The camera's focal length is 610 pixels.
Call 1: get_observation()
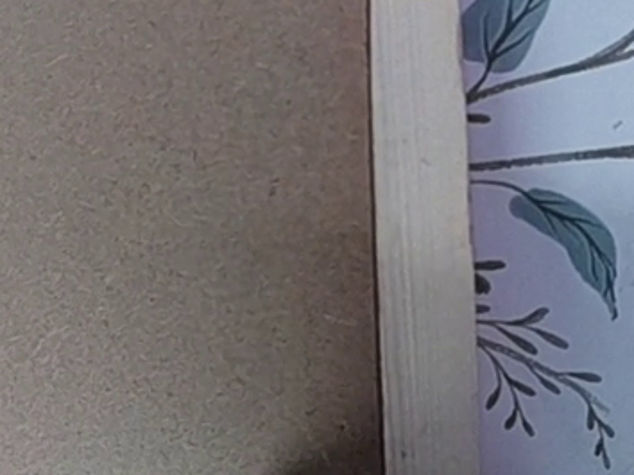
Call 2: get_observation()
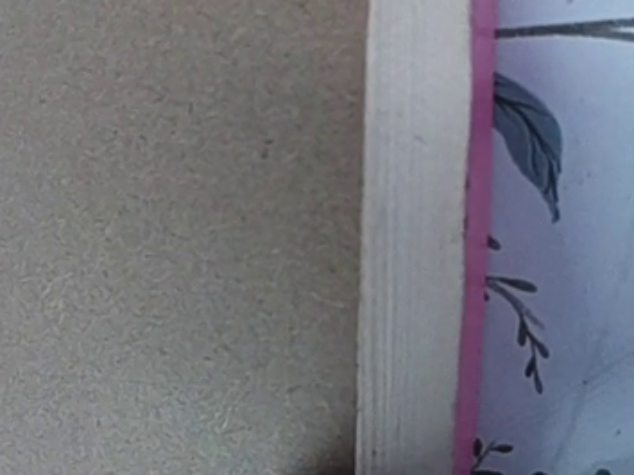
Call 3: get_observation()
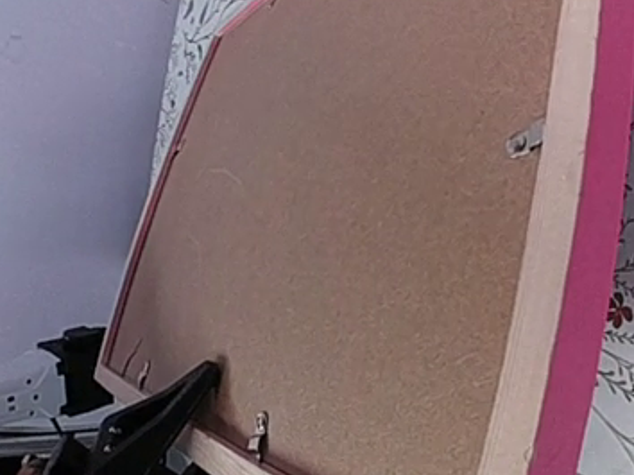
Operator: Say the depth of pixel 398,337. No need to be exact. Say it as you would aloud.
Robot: Eighteen centimetres.
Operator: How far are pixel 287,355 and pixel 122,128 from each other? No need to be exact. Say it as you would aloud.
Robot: Sixty-four centimetres.
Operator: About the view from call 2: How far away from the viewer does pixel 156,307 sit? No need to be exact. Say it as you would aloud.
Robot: Eleven centimetres.
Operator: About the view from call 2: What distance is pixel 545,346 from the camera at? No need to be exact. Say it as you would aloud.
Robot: Nine centimetres.
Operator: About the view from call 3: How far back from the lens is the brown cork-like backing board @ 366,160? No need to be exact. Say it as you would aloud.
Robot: Twenty-four centimetres.
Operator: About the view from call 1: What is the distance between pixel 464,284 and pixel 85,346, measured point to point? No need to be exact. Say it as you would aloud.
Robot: Seven centimetres.
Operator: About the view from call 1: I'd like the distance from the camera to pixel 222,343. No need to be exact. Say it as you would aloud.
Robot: Eleven centimetres.
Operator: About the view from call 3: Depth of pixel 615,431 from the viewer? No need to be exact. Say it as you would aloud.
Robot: Twenty-one centimetres.
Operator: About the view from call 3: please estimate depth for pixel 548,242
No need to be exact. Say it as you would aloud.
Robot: Thirteen centimetres.
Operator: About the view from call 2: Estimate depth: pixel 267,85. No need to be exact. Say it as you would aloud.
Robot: Ten centimetres.
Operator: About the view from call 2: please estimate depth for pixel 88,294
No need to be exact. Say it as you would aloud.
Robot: Twelve centimetres.
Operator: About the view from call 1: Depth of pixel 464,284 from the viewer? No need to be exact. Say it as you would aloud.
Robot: Ten centimetres.
